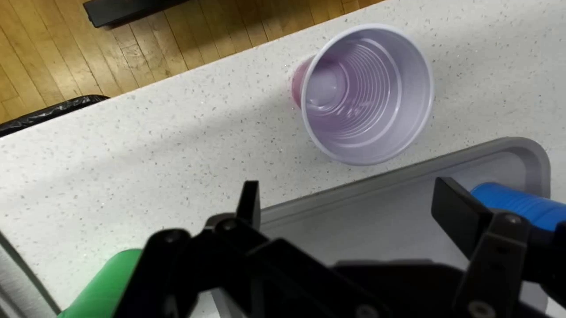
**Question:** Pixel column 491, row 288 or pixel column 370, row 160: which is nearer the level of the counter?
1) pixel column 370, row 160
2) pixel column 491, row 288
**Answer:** 1

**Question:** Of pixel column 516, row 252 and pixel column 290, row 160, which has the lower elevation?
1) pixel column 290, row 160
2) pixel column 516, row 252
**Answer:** 1

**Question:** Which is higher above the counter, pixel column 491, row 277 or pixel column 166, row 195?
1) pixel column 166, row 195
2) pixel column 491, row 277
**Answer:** 2

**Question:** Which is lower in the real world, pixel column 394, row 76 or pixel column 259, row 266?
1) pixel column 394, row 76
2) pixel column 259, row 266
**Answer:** 1

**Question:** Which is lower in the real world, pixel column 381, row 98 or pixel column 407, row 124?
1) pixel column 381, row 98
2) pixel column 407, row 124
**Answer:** 1

